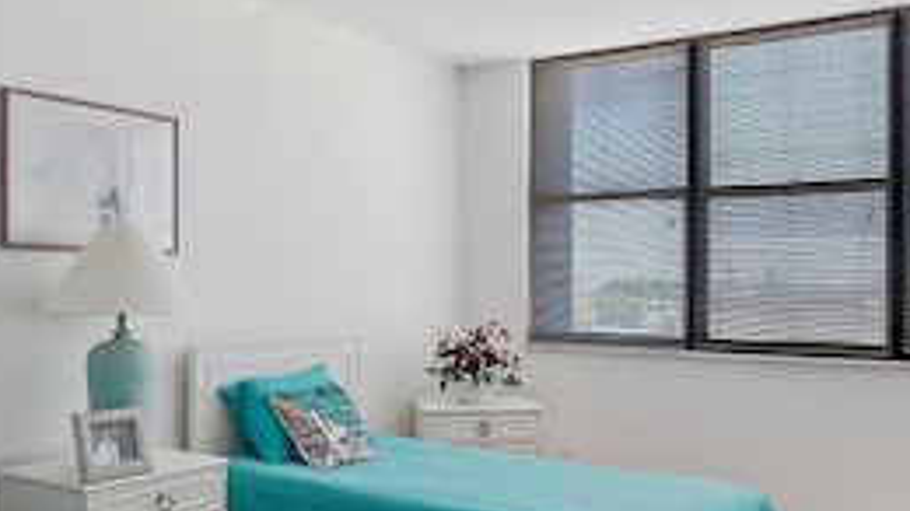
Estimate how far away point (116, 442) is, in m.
3.248
